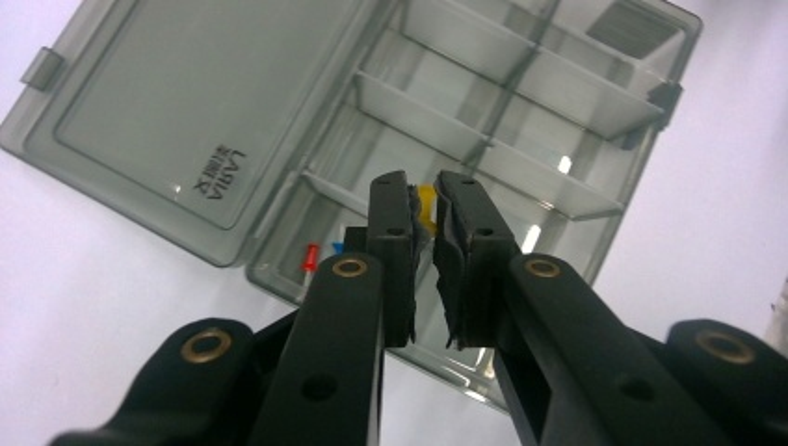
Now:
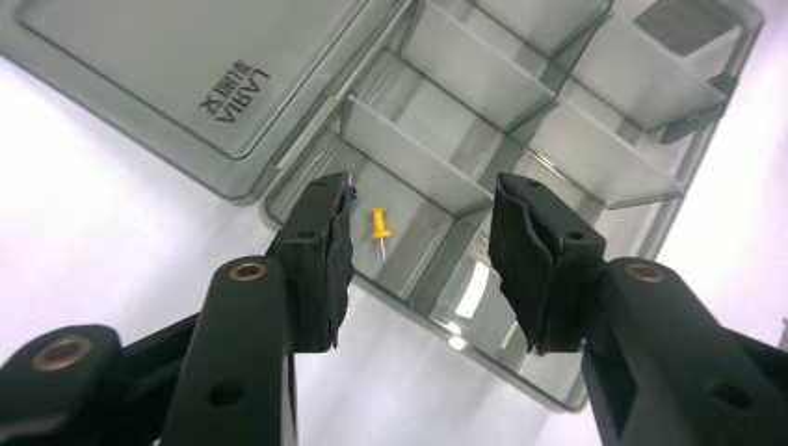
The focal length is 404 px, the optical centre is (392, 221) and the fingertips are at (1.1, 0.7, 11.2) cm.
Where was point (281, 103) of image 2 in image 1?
[257, 177]
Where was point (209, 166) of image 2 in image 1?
[205, 238]
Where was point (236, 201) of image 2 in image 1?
[226, 268]
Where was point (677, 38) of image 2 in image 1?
[630, 44]
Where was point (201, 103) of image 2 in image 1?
[194, 185]
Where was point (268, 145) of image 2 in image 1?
[249, 216]
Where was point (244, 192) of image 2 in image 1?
[232, 260]
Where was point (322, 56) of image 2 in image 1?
[286, 130]
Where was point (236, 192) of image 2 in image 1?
[227, 259]
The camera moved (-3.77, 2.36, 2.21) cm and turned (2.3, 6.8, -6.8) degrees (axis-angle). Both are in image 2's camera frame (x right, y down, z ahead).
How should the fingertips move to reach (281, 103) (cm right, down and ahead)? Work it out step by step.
Match in image 1: (257, 177)
Lens distortion: small
Corrected for the turn = (257, 177) rotated by (-2.3, -6.8, 6.8) degrees = (208, 172)
Disparity in x = 208 - 281 = -73 px
Pixels from centre = 208 - 392 = -184 px
Depth = (focal length * move right - pixels from centre * move ahead) / disparity = (404 * (-3.77) - (-184) * 2.21) / (-73) = (-1523.08 - (-406.64)) / (-73) = -1116.44 / (-73) = 15.3 cm
Right of the camera = (x - centre x) * depth / focal length = (281 - 392) * 15.3 / 404 = -4.2 cm
Down from the camera = (y - centre y) * depth / focal length = (103 - 221) * 15.3 / 404 = -4.5 cm
From the fingertips = (right, down, depth) - fingertips = (-4.2, -4.5, 15.3) - (1.1, 0.7, 11.2) = (-5.3, -5.2, 4.1) cm
Would closing now pinch that exact spot? no
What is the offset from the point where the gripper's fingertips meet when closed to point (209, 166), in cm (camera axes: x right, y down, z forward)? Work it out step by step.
Match in image 1: (205, 238)
Lens distortion: small
Corrected for the turn = (205, 238) rotated by (-2.3, -6.8, 6.8) degrees = (141, 229)
Disparity in x = 141 - 209 = -68 px
Pixels from centre = 141 - 392 = -251 px
Depth = (focal length * move right - pixels from centre * move ahead) / disparity = (404 * (-3.77) - (-251) * 2.21) / (-68) = (-1523.08 - (-554.71)) / (-68) = -968.37 / (-68) = 14.2 cm
Right of the camera = (x - centre x) * depth / focal length = (209 - 392) * 14.2 / 404 = -6.4 cm
Down from the camera = (y - centre y) * depth / focal length = (166 - 221) * 14.2 / 404 = -1.9 cm
From the fingertips = (right, down, depth) - fingertips = (-6.4, -1.9, 14.2) - (1.1, 0.7, 11.2) = (-7.5, -2.6, 3.0) cm
Would closing now pinch that exact spot? no
